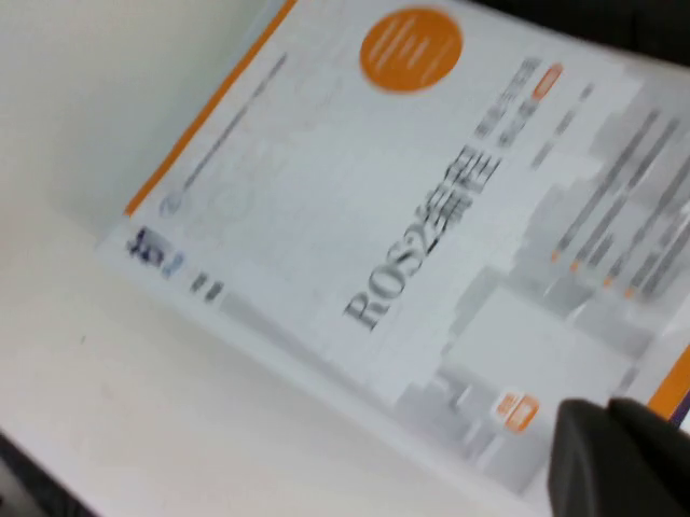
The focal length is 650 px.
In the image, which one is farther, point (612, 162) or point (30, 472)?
point (30, 472)

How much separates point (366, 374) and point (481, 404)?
0.159 feet

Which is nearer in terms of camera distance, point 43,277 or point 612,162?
point 612,162

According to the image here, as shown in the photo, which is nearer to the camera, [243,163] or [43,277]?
[243,163]

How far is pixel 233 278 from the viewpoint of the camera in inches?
12.15

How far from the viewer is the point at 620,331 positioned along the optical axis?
245mm

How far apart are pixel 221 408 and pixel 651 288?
0.217 m

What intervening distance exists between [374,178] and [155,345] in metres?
0.163

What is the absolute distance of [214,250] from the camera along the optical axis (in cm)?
31.8

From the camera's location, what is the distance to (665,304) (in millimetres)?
244

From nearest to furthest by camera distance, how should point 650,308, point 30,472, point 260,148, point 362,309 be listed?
point 650,308 → point 362,309 → point 260,148 → point 30,472

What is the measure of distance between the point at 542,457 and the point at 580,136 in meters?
0.132

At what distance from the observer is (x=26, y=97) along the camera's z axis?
0.457 m

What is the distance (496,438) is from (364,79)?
0.179 metres

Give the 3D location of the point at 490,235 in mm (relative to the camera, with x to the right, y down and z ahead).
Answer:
(65, -13, 273)

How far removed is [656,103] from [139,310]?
285 mm

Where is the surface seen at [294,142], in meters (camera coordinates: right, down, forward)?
(-0.020, -0.062, 0.321)

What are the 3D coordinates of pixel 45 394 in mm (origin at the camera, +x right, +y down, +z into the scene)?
(-171, 76, 386)

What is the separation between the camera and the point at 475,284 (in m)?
0.268

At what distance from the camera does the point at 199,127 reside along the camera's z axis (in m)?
0.345

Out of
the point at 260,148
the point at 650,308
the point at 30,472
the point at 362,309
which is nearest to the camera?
the point at 650,308

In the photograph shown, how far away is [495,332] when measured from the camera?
25.9 centimetres

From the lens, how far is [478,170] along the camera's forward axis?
284 mm
